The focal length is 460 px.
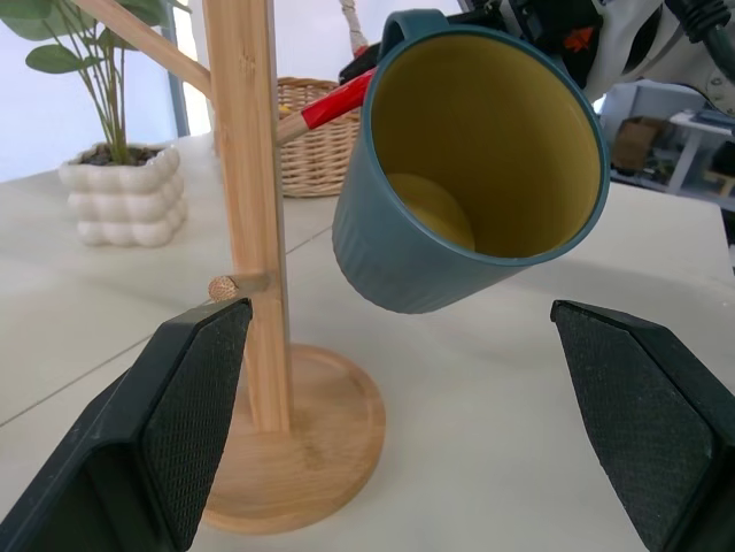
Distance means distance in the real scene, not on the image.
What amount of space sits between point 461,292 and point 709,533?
10.2 centimetres

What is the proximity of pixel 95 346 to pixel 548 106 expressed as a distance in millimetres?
307

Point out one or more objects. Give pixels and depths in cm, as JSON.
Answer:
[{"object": "red-tipped peg", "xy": [333, 106], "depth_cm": 17.1}]

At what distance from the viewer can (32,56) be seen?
0.393 meters

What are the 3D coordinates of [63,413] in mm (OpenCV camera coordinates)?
(-175, 78, 258)

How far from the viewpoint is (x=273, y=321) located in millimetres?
213

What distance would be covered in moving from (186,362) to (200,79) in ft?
0.412

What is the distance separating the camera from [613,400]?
80mm

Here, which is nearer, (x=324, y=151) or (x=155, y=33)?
(x=155, y=33)

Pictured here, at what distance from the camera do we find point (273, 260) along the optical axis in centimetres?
19.2

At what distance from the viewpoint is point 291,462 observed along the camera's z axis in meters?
0.232

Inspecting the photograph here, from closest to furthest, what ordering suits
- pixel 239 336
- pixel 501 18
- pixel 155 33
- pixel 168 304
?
pixel 239 336
pixel 155 33
pixel 501 18
pixel 168 304

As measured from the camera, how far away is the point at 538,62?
0.146 meters

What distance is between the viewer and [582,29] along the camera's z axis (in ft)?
0.635

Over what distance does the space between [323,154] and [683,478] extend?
51.7 centimetres

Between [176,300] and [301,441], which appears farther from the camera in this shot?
[176,300]

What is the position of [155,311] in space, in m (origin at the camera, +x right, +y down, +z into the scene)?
(-0.161, 0.025, 0.344)

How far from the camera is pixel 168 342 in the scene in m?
0.073
